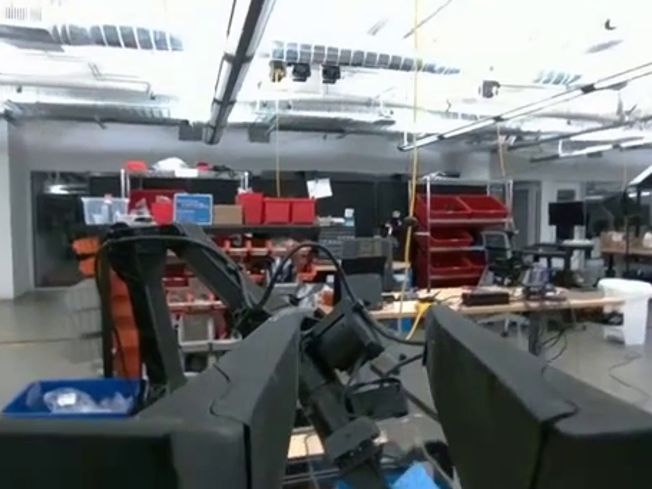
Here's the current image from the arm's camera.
For the spot at (295, 221) versus the spot at (301, 59), the deeper object is the spot at (301, 59).
The range from the camera to the spot at (559, 27) is three hundred eighty-one centimetres.
Along the camera's viewing axis, the spot at (152, 19) is three hundred forty-five centimetres out.
How much farther the spot at (291, 40) is than the spot at (586, 386) from the camera: three hundred seventy-six centimetres.
The camera sees the spot at (184, 343) at a depth of two hundred sixteen centimetres.
The spot at (295, 221) lies at a distance from the spot at (559, 27) of about three hundred four centimetres.
